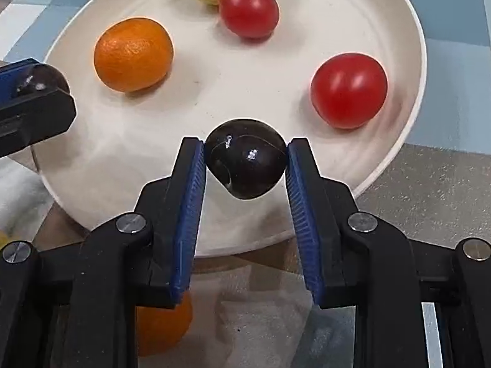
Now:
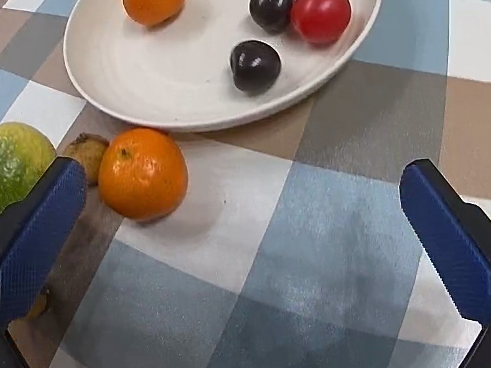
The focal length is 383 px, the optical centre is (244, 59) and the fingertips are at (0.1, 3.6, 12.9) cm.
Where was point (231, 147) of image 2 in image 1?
[241, 262]
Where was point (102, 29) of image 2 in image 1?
[73, 95]
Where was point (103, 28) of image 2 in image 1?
[75, 93]
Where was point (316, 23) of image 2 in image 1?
[346, 105]
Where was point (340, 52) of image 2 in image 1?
[375, 137]
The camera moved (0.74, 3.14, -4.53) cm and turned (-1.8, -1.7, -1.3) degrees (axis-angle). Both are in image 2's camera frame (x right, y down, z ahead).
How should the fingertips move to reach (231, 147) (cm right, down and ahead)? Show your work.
Same point in image 1: (241, 262)
Lens distortion: too large to triangulate
Depth by eye ≈ 18.0 cm
Right of the camera = (x - centre x) × depth / focal length = (231 - 244) × 18.0 / 383 = -0.6 cm
Down from the camera = (y - centre y) × depth / focal length = (147 - 59) × 18.0 / 383 = 4.1 cm
From the fingertips = (right, down, depth) - fingertips = (-0.6, 4.1, 18.0) - (0.1, 3.6, 12.9) = (-0.7, 0.5, 5.1) cm
Is that point where the fingertips would close? no
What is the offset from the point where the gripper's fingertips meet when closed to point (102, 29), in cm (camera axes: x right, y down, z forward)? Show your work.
Same point in image 1: (73, 95)
Lens distortion: large, but it has little effect on this depth
Without the rotation = (73, 95) rotated by (1.8, 1.7, 1.3) degrees = (86, 79)
Shift in y = 79 - 29 = 50 px
Pixels from centre = 79 - 59 = 20 px
Depth = (focal length × move down - pixels from centre × move ahead) / shift = (383 × 3.14 - 20 × (-4.53)) / 50 = (1202.62 - (-90.6)) / 50 = 1293.22 / 50 = 25.9 cm
Right of the camera ≈ -10.1 cm
Down from the camera ≈ -2.1 cm
From the fingertips = (right, down, depth) - fingertips = (-10.1, -2.1, 25.9) - (0.1, 3.6, 12.9) = (-10.2, -5.7, 13.0) cm
Is that point where the fingertips would close? no
